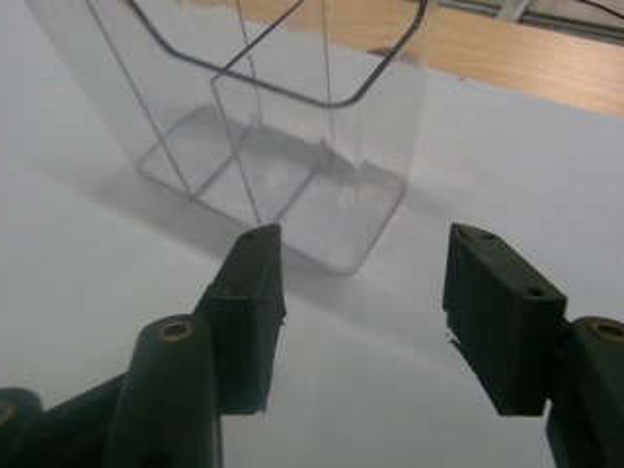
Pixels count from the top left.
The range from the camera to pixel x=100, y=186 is 214 mm.
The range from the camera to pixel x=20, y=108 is 253 mm.
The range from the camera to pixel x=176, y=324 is 70 mm.
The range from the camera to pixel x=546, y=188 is 188 mm.
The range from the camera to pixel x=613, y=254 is 167 mm.
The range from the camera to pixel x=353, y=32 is 303 mm.
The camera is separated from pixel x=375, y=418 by 142 mm.
